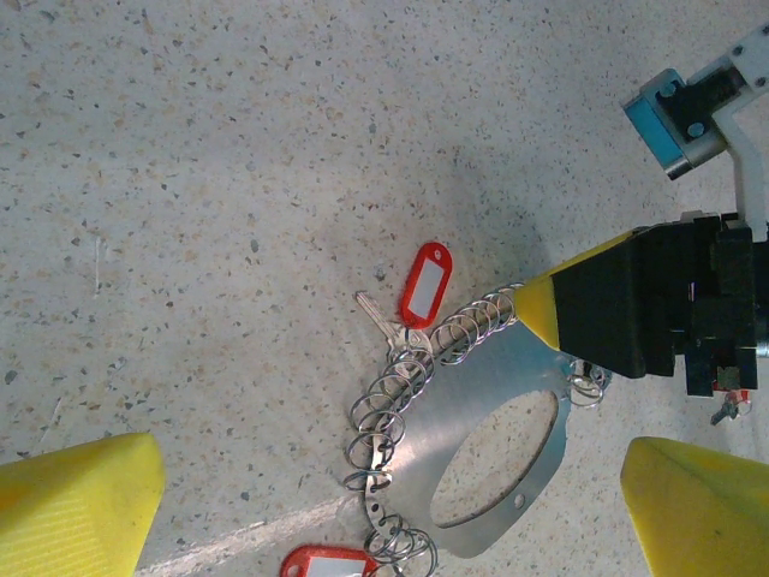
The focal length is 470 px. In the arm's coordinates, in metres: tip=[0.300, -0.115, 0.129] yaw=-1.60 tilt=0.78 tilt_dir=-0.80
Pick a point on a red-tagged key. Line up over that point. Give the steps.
Red-tagged key: pixel (310, 559)
Going straight down, the gripper lands at: (228, 384)
Gap right in the picture ≈ 0.038 m
Gap up in the picture ≈ -0.082 m
Picture right, in the arm's axes = (cos(yaw), sin(yaw)) = (cos(-1.60), sin(-1.60)) = (-0.029, -1.000)
Picture up, in the arm's axes = (-sin(yaw), cos(yaw)) = (1.000, -0.029)
Move = gap right × picture right + gap up × picture up = 0.038 × (-0.029, -1.000) + (-0.082) × (1.000, -0.029) = (-0.083, -0.036) m
Goal = tip + move = (0.300, -0.115) + (-0.083, -0.036) = (0.217, -0.151) m
Length of the move = √((-0.083)² + (-0.036)²) = 0.090 m
Lined up before moving (within 0.02 m)? 0.090 ≥ 0.02, so no
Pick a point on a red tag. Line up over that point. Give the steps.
Red tag: pixel (430, 271)
Going straight down, the gripper lands at: (228, 384)
Gap right in the picture ≈ 0.105 m
Gap up in the picture ≈ 0.052 m
Picture right, in the arm's axes = (cos(yaw), sin(yaw)) = (cos(-1.60), sin(-1.60)) = (-0.029, -1.000)
Picture up, in the arm's axes = (-sin(yaw), cos(yaw)) = (1.000, -0.029)
Move = gap right × picture right + gap up × picture up = 0.105 × (-0.029, -1.000) + 0.052 × (1.000, -0.029) = (0.049, -0.107) m
Goal = tip + move = (0.300, -0.115) + (0.049, -0.107) = (0.349, -0.222) m
Length of the move = √(0.049² + (-0.107)²) = 0.118 m
Lined up before moving (within 0.02 m)? 0.118 ≥ 0.02, so no
